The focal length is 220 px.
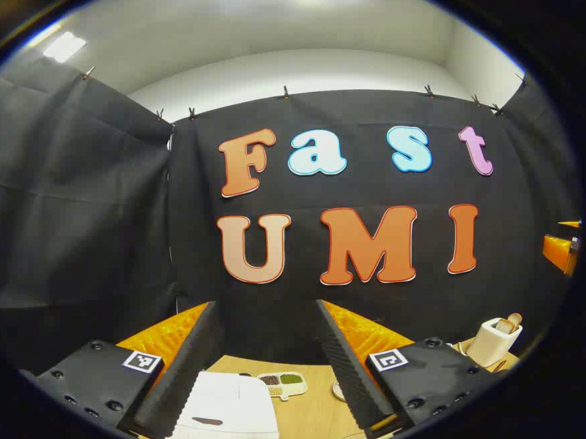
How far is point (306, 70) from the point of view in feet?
4.429

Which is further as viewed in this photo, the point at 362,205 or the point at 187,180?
the point at 187,180

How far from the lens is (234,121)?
989 mm

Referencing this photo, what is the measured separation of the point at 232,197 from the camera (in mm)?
921

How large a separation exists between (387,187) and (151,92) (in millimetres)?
2598

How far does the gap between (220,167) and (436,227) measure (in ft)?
3.234

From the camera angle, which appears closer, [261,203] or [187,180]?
[261,203]

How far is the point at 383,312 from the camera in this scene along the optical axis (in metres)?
0.654

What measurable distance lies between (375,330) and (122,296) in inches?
36.22

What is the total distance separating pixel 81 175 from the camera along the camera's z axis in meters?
0.470

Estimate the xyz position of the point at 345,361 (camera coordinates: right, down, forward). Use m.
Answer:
(0.030, 0.080, 0.082)

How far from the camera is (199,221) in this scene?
95.3 cm

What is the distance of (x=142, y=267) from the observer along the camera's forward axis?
0.748m

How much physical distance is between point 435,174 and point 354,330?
0.819 m

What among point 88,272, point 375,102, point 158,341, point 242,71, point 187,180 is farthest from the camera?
point 242,71

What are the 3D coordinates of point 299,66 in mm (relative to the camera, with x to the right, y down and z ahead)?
(125, -1472, 1368)

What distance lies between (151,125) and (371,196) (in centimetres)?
119.5

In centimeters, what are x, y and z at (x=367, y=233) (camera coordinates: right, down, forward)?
(26.7, 5.4, 72.4)

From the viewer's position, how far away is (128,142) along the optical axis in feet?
2.389

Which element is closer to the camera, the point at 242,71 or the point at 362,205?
the point at 362,205

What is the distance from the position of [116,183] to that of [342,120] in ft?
3.354

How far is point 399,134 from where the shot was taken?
0.748 meters

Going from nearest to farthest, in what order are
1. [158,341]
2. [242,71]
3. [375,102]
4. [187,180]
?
1. [158,341]
2. [375,102]
3. [187,180]
4. [242,71]
